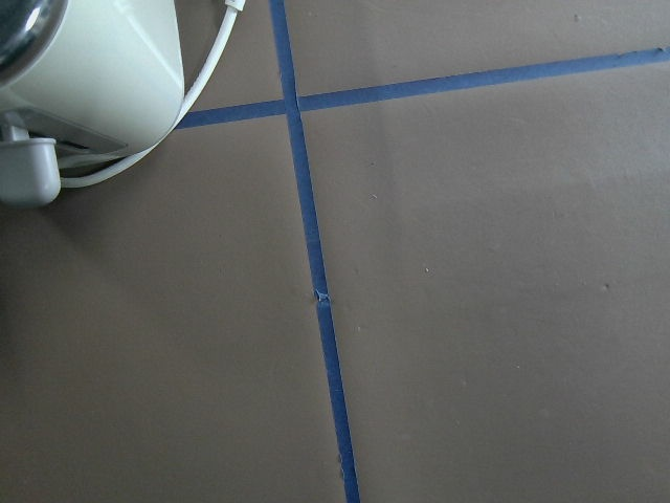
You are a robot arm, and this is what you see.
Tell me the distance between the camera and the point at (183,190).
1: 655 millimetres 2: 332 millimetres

2

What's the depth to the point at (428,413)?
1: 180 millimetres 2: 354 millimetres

2

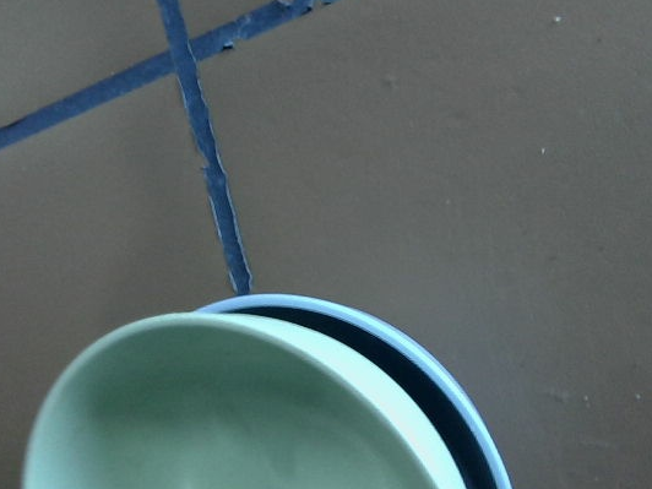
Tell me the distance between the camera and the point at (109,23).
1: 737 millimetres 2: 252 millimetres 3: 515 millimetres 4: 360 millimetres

2

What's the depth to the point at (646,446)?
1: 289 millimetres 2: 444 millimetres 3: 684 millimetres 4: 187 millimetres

4

